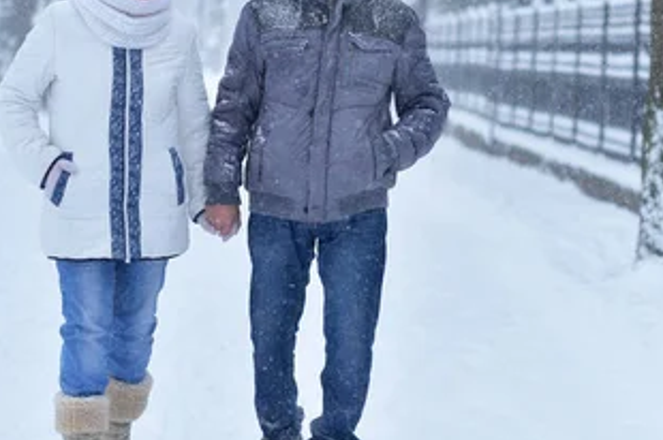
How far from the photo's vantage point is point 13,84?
5.14 meters

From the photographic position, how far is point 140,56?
517 cm

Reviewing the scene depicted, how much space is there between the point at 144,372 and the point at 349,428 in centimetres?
73

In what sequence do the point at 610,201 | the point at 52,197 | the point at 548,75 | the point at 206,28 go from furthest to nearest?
the point at 206,28 → the point at 548,75 → the point at 610,201 → the point at 52,197

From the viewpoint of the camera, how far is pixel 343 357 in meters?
5.38

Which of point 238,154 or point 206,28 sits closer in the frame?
point 238,154

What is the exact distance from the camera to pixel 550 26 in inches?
834

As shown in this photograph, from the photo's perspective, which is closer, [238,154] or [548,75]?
[238,154]

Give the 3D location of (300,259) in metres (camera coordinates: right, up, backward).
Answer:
(-0.10, -0.13, -5.38)

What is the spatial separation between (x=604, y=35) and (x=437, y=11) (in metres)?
25.4

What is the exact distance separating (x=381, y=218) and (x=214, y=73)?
54233mm

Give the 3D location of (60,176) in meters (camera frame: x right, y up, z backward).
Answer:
(-0.85, 0.14, -5.09)

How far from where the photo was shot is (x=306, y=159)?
5.16m

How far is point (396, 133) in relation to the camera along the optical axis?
5.18m

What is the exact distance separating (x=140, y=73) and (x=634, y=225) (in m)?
9.28

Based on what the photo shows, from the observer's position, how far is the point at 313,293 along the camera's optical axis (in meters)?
10.1

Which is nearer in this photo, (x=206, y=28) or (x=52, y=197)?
(x=52, y=197)

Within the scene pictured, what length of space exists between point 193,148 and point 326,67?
534 mm

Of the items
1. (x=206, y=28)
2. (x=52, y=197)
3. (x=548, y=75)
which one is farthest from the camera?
(x=206, y=28)

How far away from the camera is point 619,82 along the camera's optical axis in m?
17.1

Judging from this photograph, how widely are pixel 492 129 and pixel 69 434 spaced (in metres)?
19.7

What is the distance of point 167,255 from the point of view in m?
5.24

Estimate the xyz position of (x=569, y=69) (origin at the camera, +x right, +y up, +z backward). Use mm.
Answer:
(2897, 1833, -19709)
